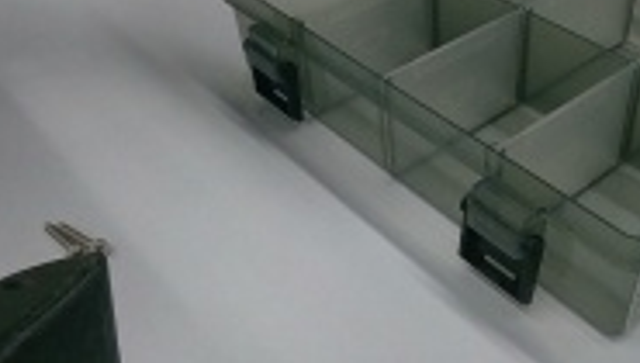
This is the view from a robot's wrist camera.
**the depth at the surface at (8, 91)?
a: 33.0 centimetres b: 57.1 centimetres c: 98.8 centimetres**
a

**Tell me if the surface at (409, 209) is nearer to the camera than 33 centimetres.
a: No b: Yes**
b

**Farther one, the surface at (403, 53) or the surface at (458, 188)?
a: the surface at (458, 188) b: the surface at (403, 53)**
b

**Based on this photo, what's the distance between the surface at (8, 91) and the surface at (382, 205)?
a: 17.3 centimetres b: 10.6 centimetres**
a

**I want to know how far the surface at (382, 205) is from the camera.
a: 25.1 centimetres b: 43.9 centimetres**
a

